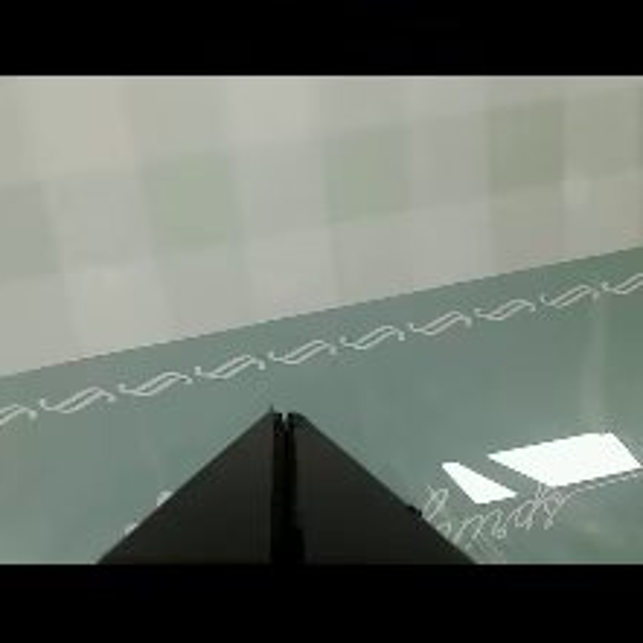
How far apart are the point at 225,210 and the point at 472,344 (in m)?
0.142

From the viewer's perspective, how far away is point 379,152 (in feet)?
1.039

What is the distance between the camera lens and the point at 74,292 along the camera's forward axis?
299mm

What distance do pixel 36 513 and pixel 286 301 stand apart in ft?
0.503

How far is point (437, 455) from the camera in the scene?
1.207ft

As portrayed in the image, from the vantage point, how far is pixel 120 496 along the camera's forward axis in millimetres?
329

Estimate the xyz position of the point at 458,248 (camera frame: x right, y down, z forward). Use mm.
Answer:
(66, -35, 341)

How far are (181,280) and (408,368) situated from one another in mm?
121

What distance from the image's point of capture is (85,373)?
31.0 centimetres

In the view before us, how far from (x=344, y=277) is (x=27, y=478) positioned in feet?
0.568

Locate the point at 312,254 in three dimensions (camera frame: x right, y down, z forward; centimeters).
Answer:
(-0.4, -3.1, 32.3)

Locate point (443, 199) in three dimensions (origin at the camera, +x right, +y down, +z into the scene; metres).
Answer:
(0.057, -0.057, 0.332)

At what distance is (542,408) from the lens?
0.377 meters

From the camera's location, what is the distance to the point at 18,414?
30.7 cm

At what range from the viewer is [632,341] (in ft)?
1.249

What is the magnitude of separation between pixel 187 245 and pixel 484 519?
0.723 ft

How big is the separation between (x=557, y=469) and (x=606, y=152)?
0.170 metres

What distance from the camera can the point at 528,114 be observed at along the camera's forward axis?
329mm
